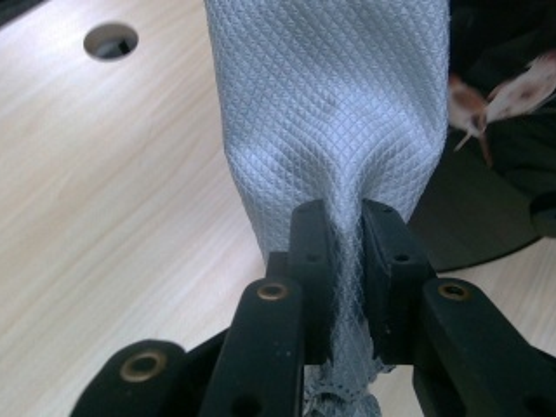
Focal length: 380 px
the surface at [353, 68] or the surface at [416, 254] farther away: the surface at [353, 68]
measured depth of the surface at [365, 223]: 9.2 cm
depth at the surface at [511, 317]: 27.3 cm
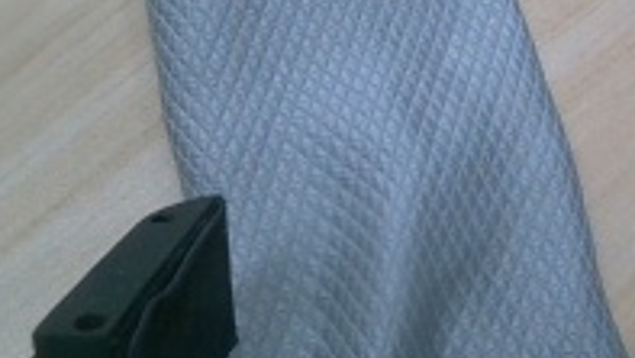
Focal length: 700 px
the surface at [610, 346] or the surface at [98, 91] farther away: the surface at [98, 91]
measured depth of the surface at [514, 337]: 11.9 cm
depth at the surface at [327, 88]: 13.4 cm
